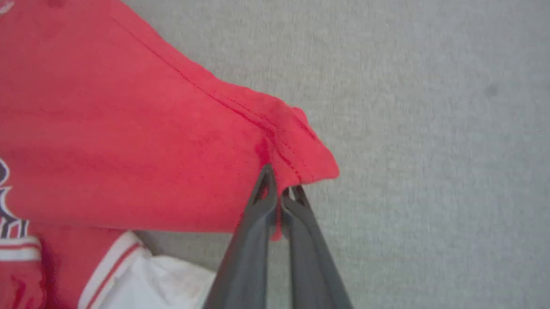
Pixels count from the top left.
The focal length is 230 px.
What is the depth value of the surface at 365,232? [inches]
5.8

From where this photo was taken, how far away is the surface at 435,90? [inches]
6.7

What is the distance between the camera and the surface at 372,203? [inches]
5.9

